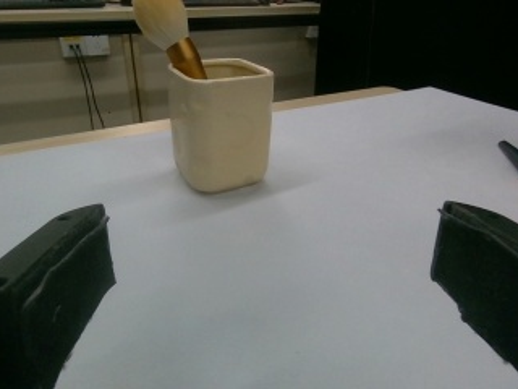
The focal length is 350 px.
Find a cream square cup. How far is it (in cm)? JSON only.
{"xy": [220, 106], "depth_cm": 29.3}
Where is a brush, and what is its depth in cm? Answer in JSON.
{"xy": [161, 17], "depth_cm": 29.0}
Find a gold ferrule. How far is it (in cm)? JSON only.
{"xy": [182, 52], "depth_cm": 31.1}
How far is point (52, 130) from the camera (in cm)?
138.9
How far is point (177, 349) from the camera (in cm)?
20.0
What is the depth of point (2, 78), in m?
1.225
